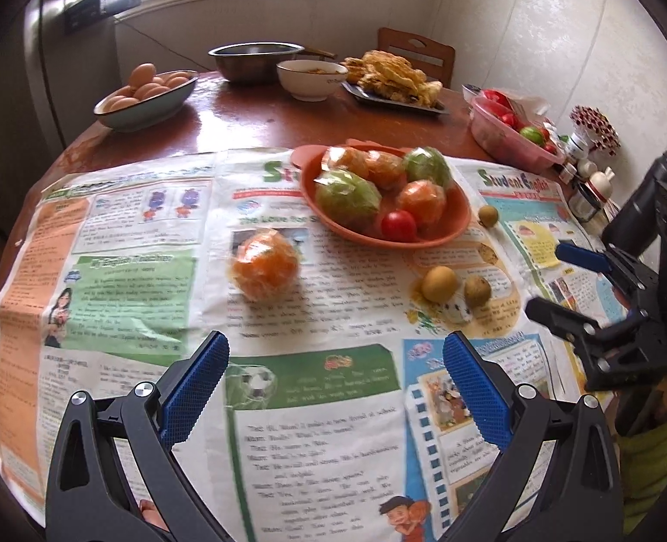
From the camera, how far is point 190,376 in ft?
0.256

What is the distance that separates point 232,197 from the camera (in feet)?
0.705

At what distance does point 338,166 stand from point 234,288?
122 millimetres

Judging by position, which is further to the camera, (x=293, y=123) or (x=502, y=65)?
(x=502, y=65)

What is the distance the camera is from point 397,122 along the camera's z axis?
14.58 inches

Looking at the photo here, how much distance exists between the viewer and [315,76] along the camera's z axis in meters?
0.314

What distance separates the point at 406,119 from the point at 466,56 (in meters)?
0.982

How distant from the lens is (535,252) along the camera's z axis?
0.803 feet

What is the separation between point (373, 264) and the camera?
0.647ft

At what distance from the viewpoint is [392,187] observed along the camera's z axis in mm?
239

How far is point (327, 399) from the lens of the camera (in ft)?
0.456

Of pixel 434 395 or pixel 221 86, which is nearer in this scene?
pixel 434 395

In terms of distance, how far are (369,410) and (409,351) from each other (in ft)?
0.155

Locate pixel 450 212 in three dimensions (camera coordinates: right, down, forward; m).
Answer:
(0.109, -0.055, 0.230)

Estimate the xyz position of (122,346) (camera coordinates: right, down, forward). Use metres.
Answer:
(-0.137, 0.050, 0.129)

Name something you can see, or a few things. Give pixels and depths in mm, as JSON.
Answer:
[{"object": "red tomato", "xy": [399, 225], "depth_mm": 193}, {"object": "round wooden table", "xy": [248, 125], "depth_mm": 300}, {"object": "orange plate", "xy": [452, 229], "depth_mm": 210}, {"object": "wrapped orange", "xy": [266, 270], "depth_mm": 146}, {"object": "steel bowl", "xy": [257, 60], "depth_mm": 340}, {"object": "white bowl", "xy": [311, 80], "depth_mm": 320}]

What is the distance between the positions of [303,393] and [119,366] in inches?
4.77

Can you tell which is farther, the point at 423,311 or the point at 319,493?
the point at 423,311
